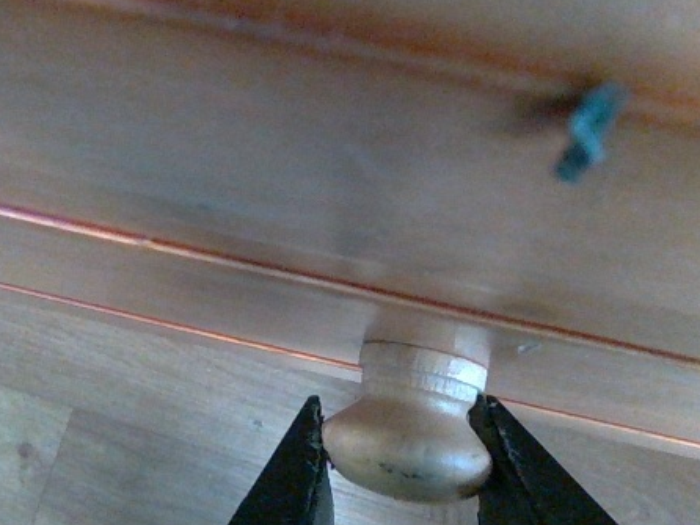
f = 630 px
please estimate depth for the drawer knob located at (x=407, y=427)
The camera is separated from the drawer knob located at (x=407, y=427) by 81 mm.
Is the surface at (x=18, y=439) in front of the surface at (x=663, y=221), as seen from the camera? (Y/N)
N
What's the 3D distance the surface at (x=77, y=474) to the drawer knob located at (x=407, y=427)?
Between the surface at (x=77, y=474) and the drawer knob located at (x=407, y=427), the distance is 385 mm.
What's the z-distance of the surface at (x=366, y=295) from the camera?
By my estimate, the surface at (x=366, y=295) is 82 mm from the camera.
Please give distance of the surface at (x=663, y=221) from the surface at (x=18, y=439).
The surface at (x=663, y=221) and the surface at (x=18, y=439) are 442 mm apart.
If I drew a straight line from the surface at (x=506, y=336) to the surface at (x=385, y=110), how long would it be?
Measured point to point, the surface at (x=506, y=336) and the surface at (x=385, y=110) are 43 mm apart.
